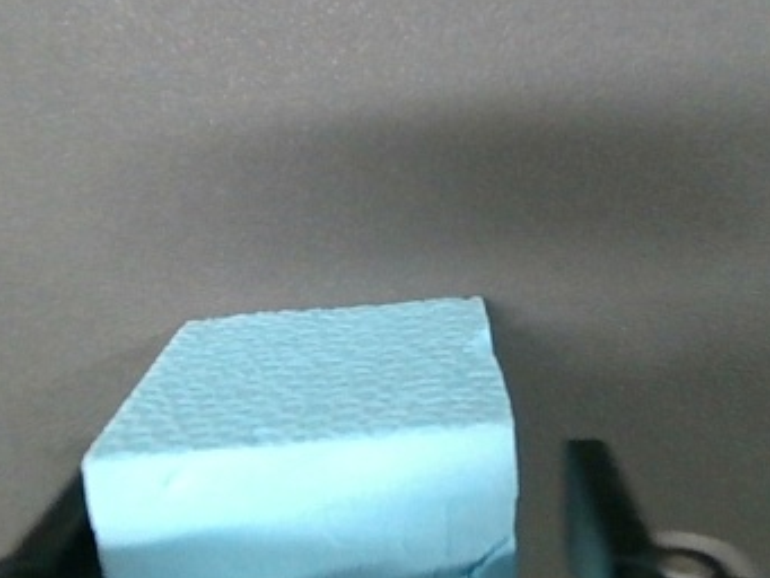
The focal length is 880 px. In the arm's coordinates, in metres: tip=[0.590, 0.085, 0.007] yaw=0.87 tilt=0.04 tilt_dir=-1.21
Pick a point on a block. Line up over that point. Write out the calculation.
Block: pixel (303, 513)
Where the gripper would land: (356, 512)
Gap right in the picture ≈ -0.001 m
Gap up in the picture ≈ 0.025 m
Picture right, in the arm's axes = (cos(yaw), sin(yaw)) = (cos(0.87), sin(0.87)) = (0.645, 0.764)
Picture up, in the arm's axes = (-sin(yaw), cos(yaw)) = (-0.764, 0.645)
Move = gap right × picture right + gap up × picture up = -0.001 × (0.645, 0.764) + 0.025 × (-0.764, 0.645) = (-0.020, 0.015) m
New position = tip + move = (0.590, 0.085) + (-0.020, 0.015) = (0.570, 0.100) m
Distance to move = √((-0.020)² + 0.015²) = 0.025 m
Lined up before moving (within 0.02 m)? 0.025 ≥ 0.02, so no
